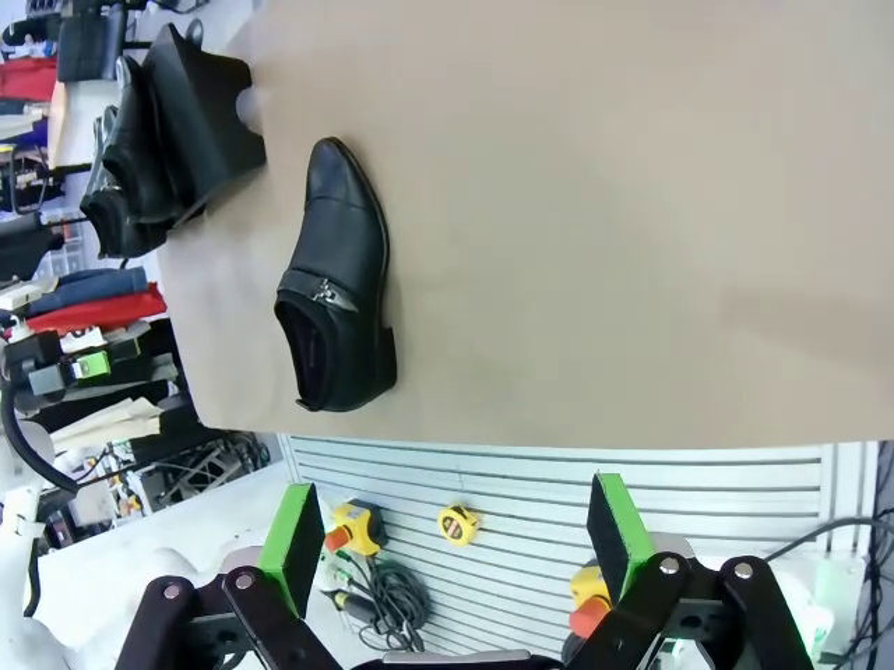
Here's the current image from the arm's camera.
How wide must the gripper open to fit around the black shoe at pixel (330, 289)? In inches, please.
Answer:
4.0
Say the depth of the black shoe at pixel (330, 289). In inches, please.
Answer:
18.2
